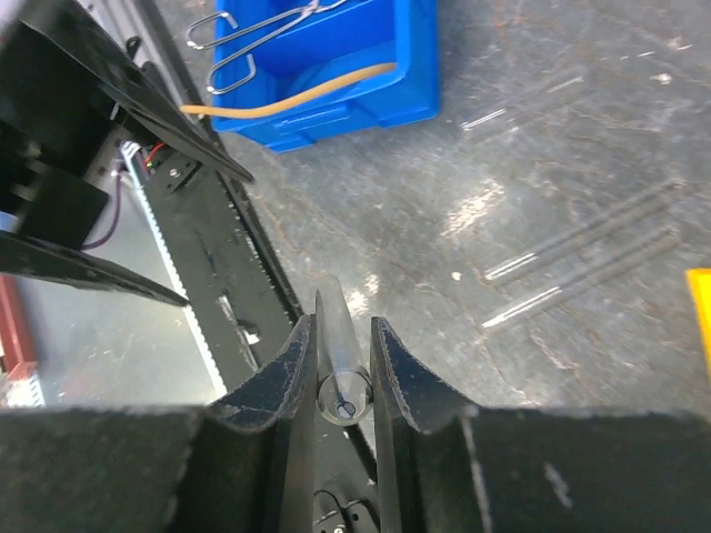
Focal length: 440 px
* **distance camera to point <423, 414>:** 0.070 m.
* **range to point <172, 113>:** 0.230 m.
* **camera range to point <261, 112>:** 0.359 m.
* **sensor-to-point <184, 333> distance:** 0.519 m.
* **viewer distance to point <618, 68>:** 0.319 m.
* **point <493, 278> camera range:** 0.351 m.
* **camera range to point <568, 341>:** 0.321 m.
